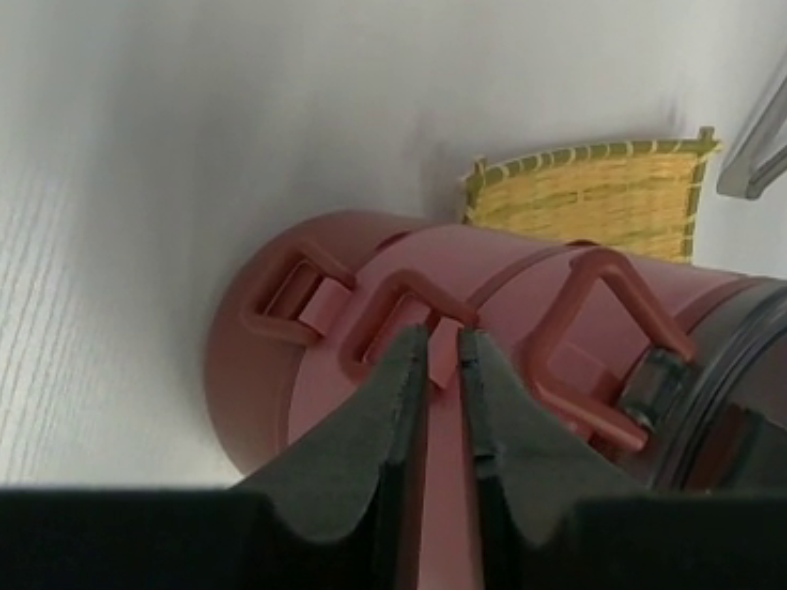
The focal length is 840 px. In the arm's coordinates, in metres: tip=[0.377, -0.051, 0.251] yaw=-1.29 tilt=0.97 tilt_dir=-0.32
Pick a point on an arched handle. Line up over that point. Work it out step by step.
Arched handle: at (606, 266)
Where the gripper would land: (72, 225)
Error right in the image ≈ 0.059 m
Error up in the image ≈ 0.008 m, after correcting for the viewing angle (in raw pixels, the point is below the landing spot)
Image right, in the arm's axes = (cos(yaw), sin(yaw)) = (cos(-1.29), sin(-1.29)) = (0.277, -0.961)
Image up, in the arm's axes = (-sin(yaw), cos(yaw)) = (0.961, 0.277)
Move = error right * image right + error up * image up = 0.059 * (0.277, -0.961) + 0.008 * (0.961, 0.277) = (0.024, -0.054) m
New position = tip + move = (0.377, -0.051) + (0.024, -0.054) = (0.401, -0.105) m
Length of the move = sqrt(0.024^2 + (-0.054)^2) = 0.059 m
Lined up already (within 0.02 m)? 0.059 >= 0.02, so no
